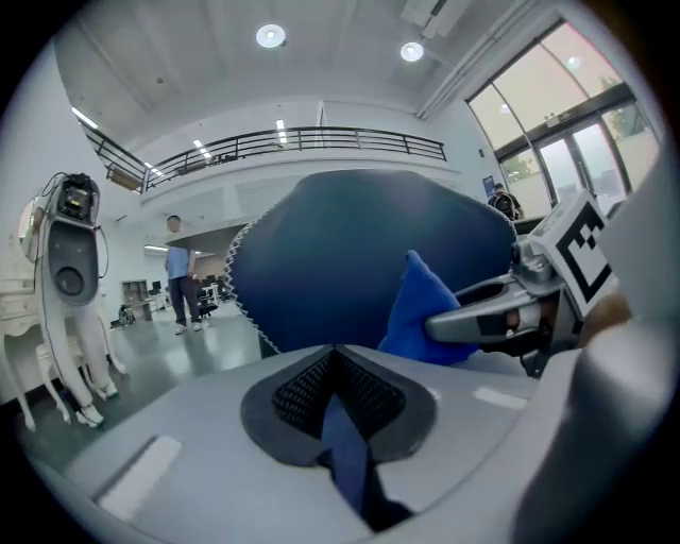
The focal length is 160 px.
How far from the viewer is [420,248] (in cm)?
22.6

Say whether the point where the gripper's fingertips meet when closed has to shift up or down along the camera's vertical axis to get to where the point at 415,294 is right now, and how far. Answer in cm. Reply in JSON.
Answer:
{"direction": "up", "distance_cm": 2.9}

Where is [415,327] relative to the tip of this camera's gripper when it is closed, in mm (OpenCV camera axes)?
(71, 3, 34)

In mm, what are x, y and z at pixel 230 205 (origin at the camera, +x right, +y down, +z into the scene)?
(-1838, -1130, 2376)

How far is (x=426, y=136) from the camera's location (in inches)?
132.86

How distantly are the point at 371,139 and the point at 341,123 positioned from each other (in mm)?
831

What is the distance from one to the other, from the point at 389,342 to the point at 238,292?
0.190 metres

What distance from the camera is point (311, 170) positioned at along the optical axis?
2.599 metres

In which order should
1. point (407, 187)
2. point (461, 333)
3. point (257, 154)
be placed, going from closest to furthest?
1. point (461, 333)
2. point (407, 187)
3. point (257, 154)

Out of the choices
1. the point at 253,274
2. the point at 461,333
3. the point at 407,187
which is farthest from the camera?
the point at 407,187

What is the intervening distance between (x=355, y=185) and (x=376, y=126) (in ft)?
15.069

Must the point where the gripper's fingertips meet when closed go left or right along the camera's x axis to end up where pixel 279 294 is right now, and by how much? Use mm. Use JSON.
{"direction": "left", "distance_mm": 78}

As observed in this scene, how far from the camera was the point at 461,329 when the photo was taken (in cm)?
11.3

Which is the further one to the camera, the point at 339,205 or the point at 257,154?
the point at 257,154

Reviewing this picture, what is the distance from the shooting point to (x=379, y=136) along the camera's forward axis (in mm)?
3045

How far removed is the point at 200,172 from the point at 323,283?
3691 mm

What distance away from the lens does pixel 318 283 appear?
202 millimetres

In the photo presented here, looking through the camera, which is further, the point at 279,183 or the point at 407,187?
the point at 279,183

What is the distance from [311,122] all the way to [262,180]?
135.63 inches

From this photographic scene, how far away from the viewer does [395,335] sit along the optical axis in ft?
0.490

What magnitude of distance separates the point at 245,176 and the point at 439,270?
3.268m

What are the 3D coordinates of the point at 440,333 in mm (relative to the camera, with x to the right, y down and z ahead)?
(97, 58, 128)

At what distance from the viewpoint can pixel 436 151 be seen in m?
3.329

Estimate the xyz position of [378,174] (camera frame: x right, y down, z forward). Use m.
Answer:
(0.083, -0.187, 0.279)

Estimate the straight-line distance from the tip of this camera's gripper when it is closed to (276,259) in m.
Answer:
0.141

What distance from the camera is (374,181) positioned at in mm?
268

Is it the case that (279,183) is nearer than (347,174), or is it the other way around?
(347,174)
